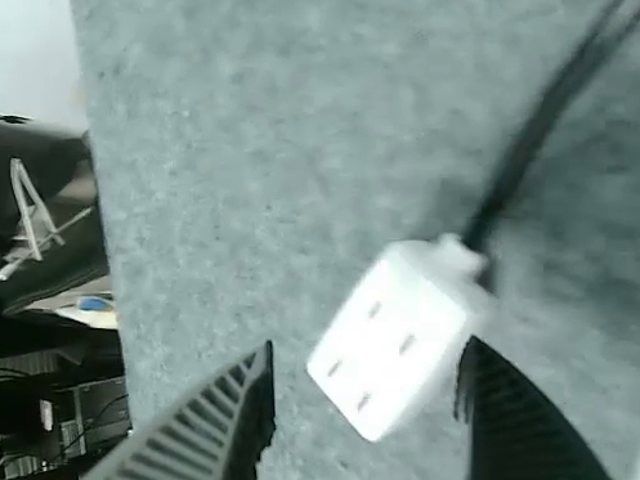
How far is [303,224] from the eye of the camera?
20.2 centimetres

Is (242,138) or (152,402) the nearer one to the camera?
(242,138)

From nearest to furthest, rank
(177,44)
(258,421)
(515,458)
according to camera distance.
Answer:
(515,458) < (258,421) < (177,44)

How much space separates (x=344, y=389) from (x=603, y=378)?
6.4cm

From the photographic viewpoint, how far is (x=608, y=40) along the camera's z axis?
0.133 m

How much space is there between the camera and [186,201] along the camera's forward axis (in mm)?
249

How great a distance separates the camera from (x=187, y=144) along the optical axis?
24.7 cm

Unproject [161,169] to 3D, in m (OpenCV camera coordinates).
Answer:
(-0.070, -0.031, 0.262)

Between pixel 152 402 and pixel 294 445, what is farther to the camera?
pixel 152 402

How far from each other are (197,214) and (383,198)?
97 mm

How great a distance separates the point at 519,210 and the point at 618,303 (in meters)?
0.033

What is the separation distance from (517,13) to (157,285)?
0.189 metres

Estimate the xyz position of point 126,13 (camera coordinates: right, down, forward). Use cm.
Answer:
(-8.9, -10.4, 27.6)

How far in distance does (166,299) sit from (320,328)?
0.095 m

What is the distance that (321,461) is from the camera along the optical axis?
0.199 metres

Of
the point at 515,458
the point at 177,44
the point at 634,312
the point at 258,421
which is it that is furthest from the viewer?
the point at 177,44

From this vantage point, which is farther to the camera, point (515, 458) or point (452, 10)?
point (452, 10)

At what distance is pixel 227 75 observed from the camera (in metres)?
0.228

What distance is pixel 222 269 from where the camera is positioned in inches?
9.20

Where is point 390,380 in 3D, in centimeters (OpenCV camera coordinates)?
(1.8, 3.5, 14.4)

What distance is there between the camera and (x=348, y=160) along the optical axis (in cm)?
18.7

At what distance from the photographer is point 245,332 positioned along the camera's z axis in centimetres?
22.6
